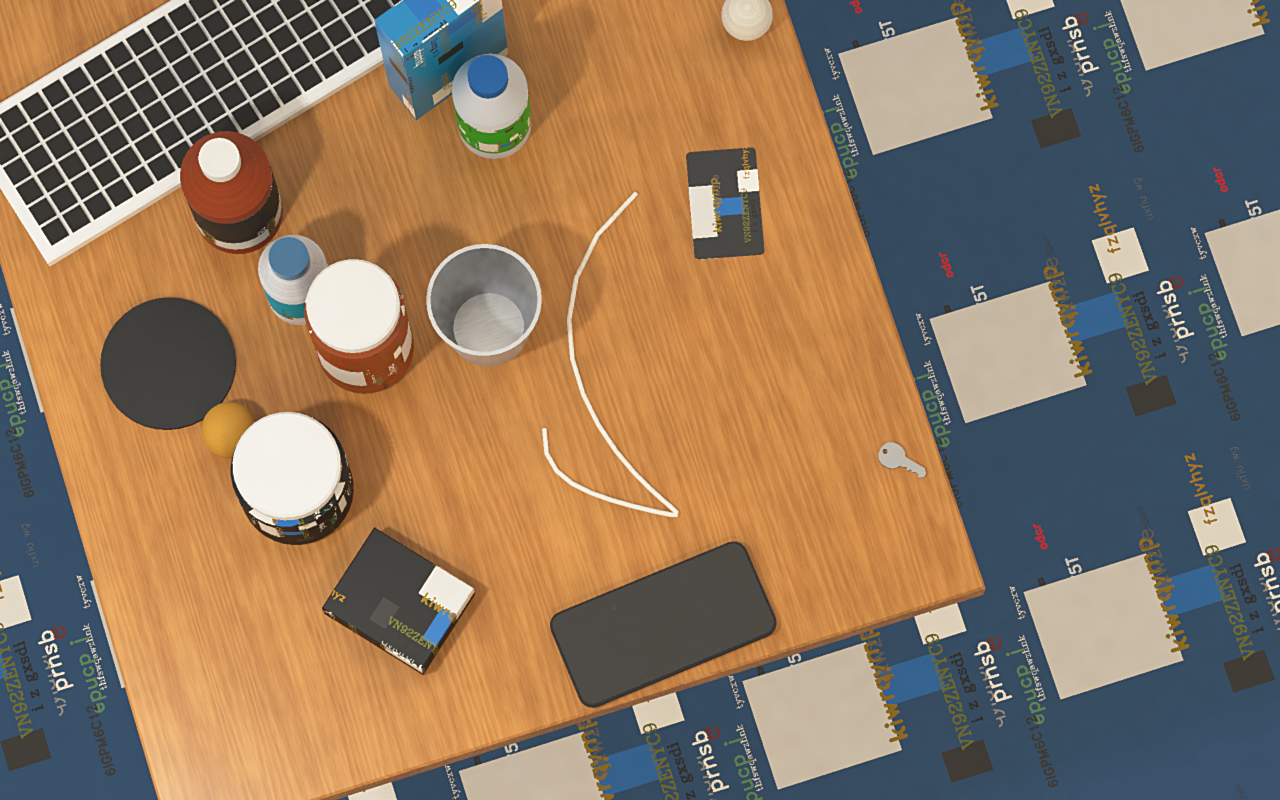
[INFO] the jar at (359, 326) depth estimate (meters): 3.11
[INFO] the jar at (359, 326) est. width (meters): 0.07
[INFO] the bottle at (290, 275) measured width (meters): 0.04
